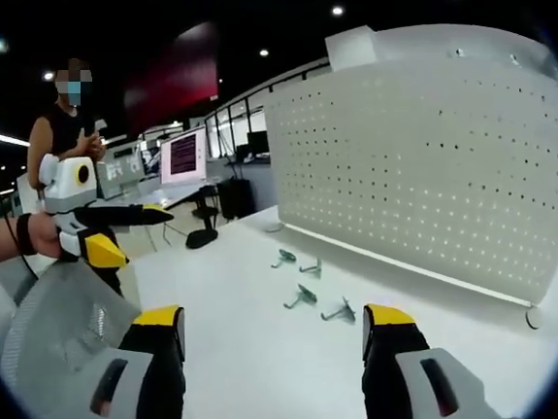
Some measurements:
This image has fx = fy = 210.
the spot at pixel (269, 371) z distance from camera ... 19 centimeters
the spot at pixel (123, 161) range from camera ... 456 centimeters
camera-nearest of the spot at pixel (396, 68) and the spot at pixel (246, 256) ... the spot at pixel (396, 68)
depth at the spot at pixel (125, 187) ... 462 centimeters
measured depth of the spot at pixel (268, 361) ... 20 centimeters
